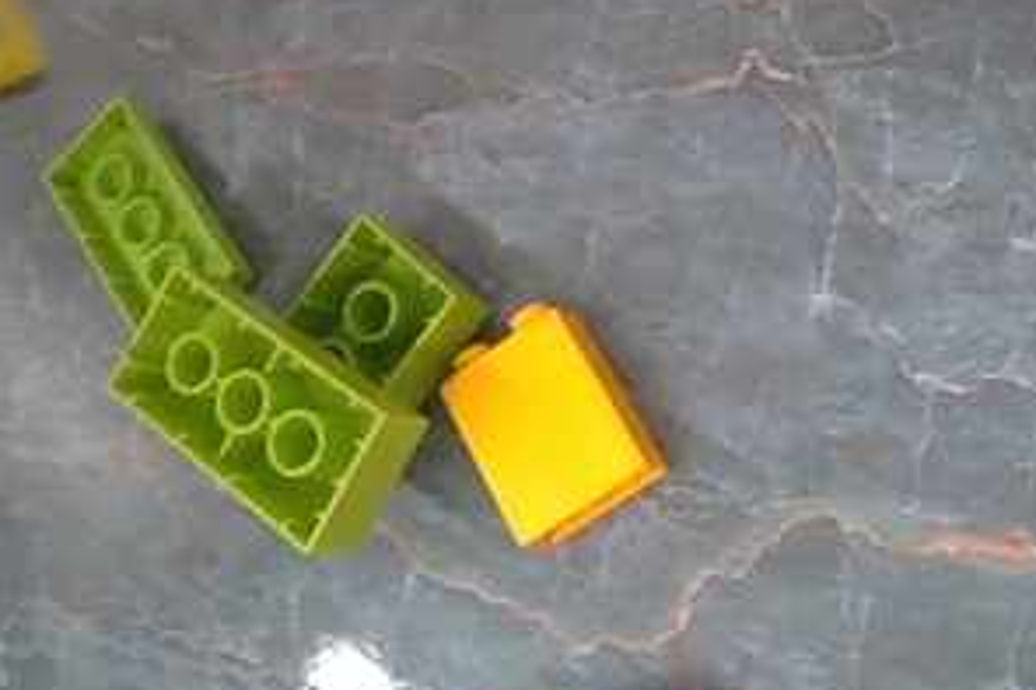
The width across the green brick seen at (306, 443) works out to 3.5 centimeters.
